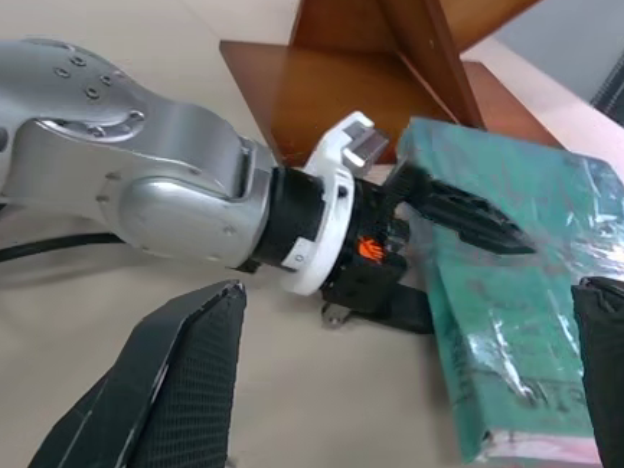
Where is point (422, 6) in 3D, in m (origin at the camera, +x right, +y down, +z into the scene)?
(0.072, -0.147, 0.365)

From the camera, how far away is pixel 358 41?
0.524 m

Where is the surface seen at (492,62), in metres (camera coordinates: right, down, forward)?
(0.219, -0.208, 0.677)

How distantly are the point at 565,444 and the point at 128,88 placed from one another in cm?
23.2

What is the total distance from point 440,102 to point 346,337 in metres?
0.288

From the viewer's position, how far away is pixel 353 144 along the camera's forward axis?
0.287m

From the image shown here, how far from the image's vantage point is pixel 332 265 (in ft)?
0.874

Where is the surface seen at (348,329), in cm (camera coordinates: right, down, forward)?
(2.0, 5.1, 30.5)

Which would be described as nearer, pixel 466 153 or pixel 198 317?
pixel 198 317

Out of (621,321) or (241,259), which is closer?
(621,321)

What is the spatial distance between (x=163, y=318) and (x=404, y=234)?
0.213 metres

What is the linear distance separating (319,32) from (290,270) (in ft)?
1.011

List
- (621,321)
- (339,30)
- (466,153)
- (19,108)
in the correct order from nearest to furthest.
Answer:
1. (621,321)
2. (19,108)
3. (466,153)
4. (339,30)

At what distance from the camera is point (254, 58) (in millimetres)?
491

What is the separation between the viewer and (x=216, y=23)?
534mm

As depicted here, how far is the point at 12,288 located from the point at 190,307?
0.224 metres

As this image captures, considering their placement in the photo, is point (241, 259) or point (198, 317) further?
point (241, 259)

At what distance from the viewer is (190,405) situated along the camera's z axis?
0.244 ft

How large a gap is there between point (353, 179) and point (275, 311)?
0.082 metres

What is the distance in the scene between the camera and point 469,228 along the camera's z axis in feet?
0.962

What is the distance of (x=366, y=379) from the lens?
11.22 inches

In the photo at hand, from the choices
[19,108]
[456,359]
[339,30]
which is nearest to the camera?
[19,108]

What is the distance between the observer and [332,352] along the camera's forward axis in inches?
11.49
